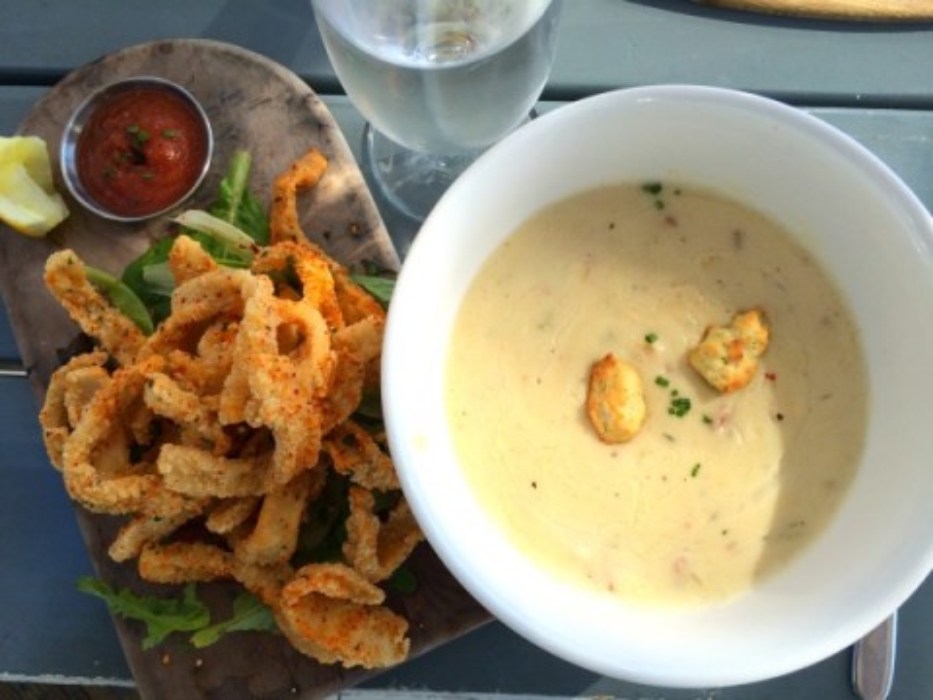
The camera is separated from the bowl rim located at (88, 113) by 636 mm.
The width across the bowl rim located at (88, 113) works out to 62 mm.
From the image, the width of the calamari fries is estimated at 114 mm.
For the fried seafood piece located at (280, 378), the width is 36 mm.
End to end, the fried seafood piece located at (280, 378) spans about 69 mm.
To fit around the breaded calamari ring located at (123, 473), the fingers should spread 46 mm.
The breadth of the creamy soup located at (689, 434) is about 136 mm.
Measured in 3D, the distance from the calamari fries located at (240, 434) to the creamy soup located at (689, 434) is 165 mm.
